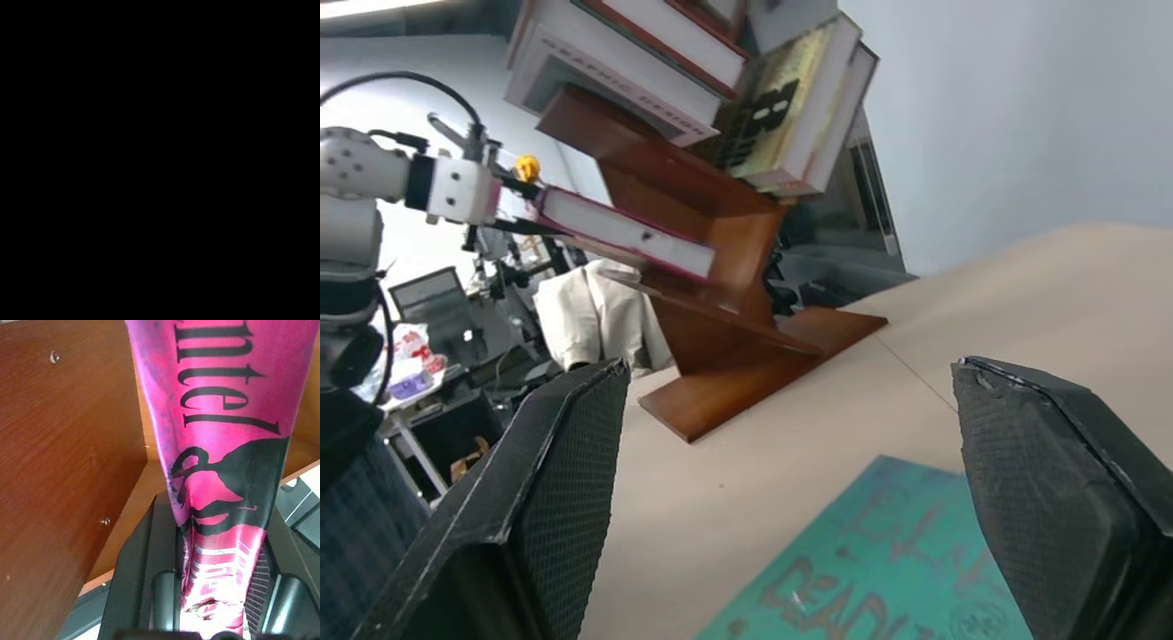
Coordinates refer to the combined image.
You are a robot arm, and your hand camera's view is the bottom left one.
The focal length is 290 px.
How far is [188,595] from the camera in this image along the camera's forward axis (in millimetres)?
76

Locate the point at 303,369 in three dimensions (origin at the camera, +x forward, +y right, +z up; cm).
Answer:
(5.1, 2.7, 2.1)

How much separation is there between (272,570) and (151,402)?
4.5 cm

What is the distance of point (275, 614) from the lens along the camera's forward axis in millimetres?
65

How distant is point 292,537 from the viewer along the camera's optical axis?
6.8cm

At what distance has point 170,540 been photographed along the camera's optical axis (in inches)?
2.62

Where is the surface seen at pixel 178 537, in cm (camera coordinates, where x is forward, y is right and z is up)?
(6.8, 0.4, -1.4)

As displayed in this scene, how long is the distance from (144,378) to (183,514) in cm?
3.0

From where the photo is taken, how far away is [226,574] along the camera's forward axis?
71mm

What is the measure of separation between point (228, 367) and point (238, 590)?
5.5 centimetres

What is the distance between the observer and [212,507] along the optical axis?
6.1 centimetres

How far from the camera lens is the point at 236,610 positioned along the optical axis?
0.078m

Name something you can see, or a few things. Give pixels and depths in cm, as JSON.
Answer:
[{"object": "pink book", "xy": [227, 427], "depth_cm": 5.6}]

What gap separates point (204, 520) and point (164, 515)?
1.4 cm

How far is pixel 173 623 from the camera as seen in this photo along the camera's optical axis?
6.5cm
